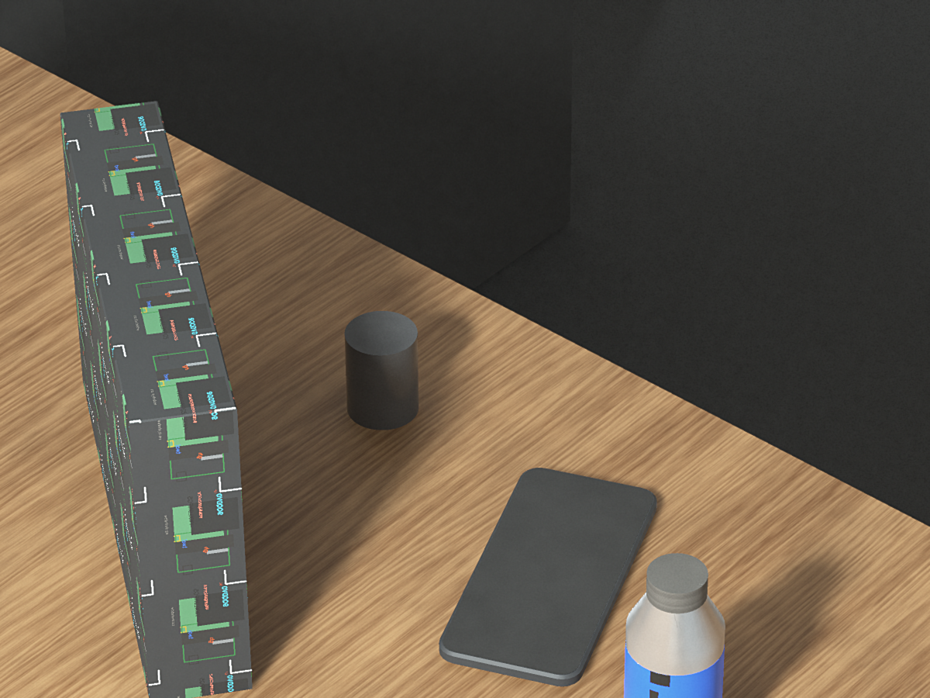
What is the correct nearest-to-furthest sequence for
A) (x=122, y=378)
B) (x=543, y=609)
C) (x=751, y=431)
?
1. (x=122, y=378)
2. (x=543, y=609)
3. (x=751, y=431)

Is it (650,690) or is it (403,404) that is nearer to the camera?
(650,690)

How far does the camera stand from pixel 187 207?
2337mm

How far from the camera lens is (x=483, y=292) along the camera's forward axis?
3.813 metres

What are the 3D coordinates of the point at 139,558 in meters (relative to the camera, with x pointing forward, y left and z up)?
(1.934, 0.161, -0.103)

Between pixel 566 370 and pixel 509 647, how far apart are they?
24.4cm

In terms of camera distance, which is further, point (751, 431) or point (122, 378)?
point (751, 431)

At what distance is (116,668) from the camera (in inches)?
79.38

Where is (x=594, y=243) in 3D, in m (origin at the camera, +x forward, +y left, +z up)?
(3.876, -0.128, 0.105)

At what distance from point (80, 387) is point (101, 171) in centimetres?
19.4

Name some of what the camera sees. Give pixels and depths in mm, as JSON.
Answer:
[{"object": "bottle", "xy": [675, 634], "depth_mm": 1903}, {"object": "box", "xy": [158, 402], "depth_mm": 1893}]

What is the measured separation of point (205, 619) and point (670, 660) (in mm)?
239

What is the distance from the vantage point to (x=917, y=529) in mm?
2099

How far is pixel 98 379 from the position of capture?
206.8cm

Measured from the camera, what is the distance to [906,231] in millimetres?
3888

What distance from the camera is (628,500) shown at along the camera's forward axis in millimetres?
2107

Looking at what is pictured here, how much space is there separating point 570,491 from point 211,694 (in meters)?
0.241

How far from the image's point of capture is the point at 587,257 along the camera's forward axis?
3857 mm
